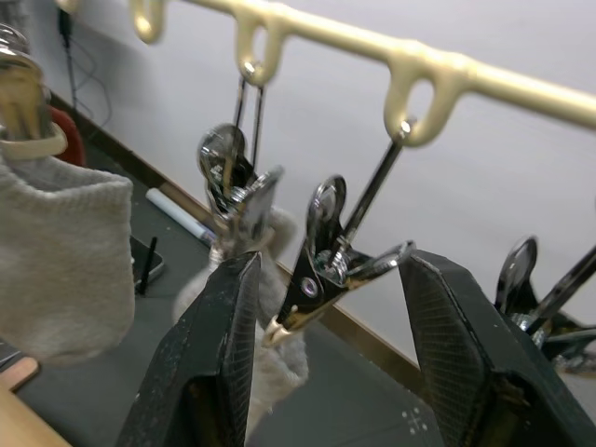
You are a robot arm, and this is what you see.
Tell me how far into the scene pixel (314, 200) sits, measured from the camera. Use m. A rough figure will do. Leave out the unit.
0.12

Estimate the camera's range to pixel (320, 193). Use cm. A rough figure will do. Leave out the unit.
12

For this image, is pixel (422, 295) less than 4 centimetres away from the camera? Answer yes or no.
No.

